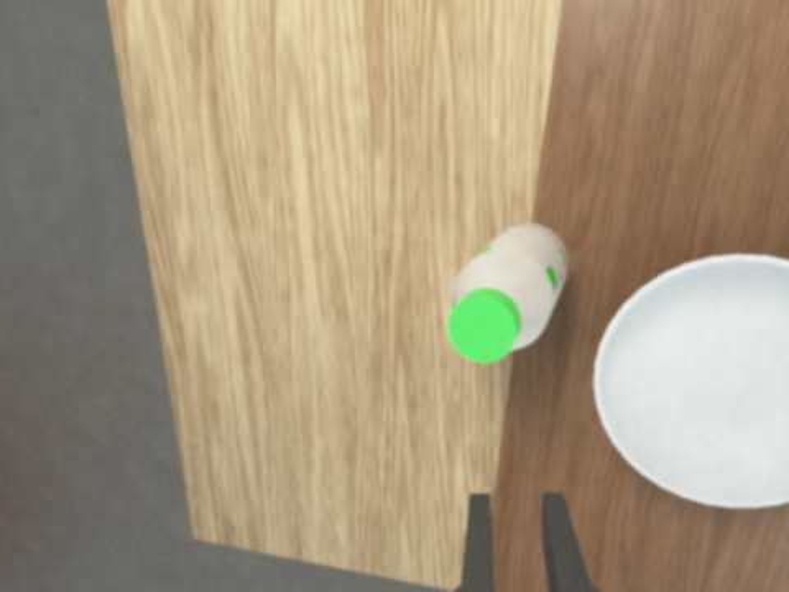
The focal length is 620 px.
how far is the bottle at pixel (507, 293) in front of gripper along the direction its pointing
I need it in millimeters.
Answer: 114 mm
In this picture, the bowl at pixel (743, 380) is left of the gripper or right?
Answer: right
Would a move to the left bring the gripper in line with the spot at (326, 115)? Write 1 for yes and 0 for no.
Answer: 1
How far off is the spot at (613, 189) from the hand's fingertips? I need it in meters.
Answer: 0.225 m
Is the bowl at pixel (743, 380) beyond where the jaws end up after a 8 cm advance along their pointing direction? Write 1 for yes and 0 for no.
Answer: 1
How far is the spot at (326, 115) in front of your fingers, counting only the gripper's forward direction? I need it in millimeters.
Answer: 256 mm
